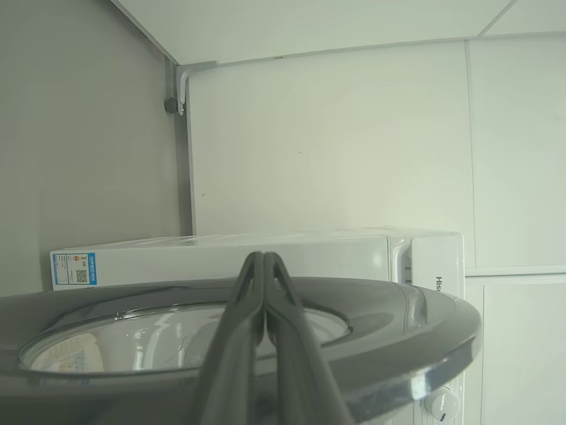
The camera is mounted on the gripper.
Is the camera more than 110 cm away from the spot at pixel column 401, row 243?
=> No.
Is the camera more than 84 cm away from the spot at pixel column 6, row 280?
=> No.
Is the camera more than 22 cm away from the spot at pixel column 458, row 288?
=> Yes.
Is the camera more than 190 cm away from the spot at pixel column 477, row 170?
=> No.
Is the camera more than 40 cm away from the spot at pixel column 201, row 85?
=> Yes.
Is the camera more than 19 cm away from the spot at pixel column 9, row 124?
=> Yes.
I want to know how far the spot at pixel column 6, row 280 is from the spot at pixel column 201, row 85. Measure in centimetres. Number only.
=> 74.4
